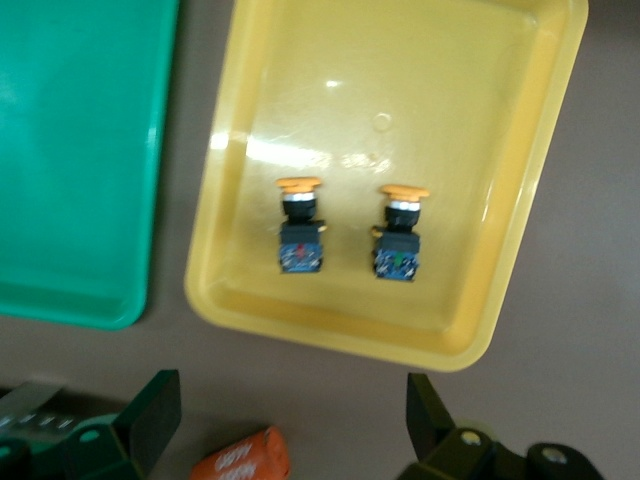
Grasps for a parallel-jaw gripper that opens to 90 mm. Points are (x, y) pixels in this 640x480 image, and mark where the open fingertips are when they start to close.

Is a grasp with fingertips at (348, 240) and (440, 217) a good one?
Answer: Yes

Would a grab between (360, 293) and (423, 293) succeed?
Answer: No

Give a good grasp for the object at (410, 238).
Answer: [[360, 228], [427, 235]]

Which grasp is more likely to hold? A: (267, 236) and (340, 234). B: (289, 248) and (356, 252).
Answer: A

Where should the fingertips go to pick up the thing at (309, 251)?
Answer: [[270, 224], [337, 223]]

